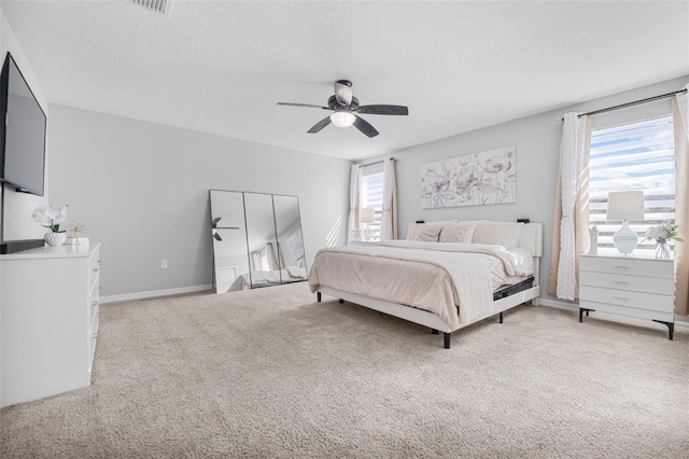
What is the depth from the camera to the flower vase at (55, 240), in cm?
216.2
